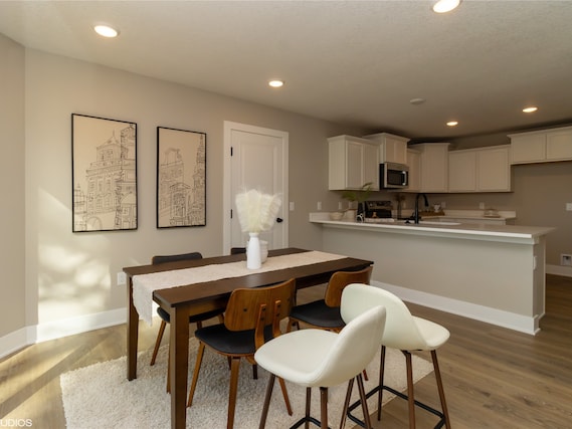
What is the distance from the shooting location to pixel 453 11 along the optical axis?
209cm

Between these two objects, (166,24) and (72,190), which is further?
(72,190)

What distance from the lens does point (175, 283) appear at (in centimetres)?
173

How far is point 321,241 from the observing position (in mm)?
4794

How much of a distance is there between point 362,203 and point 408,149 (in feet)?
5.20

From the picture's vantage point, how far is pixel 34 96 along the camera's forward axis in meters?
2.54

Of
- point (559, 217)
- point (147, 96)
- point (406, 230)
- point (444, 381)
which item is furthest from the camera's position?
point (559, 217)

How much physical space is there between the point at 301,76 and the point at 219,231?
1851 millimetres

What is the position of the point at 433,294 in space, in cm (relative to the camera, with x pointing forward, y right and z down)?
(365, 163, 89)

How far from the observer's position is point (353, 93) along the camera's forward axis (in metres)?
3.64

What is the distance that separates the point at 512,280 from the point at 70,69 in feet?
14.4

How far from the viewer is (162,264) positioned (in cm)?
220

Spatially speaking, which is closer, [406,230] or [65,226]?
[65,226]

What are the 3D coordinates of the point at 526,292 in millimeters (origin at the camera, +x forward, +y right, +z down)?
(3016, 2171, 710)

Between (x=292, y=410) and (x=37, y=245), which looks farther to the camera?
(x=37, y=245)

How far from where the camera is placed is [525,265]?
301 centimetres

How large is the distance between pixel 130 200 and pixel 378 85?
275 cm

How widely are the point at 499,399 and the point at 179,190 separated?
304cm

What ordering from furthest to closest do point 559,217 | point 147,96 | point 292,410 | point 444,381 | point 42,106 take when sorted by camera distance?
point 559,217, point 147,96, point 42,106, point 444,381, point 292,410

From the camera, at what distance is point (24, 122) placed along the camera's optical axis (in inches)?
98.4

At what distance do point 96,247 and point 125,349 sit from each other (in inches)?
37.7

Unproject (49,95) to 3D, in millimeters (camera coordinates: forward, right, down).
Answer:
(2601, -1962, -984)

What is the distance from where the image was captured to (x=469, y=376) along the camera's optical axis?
2.24 metres
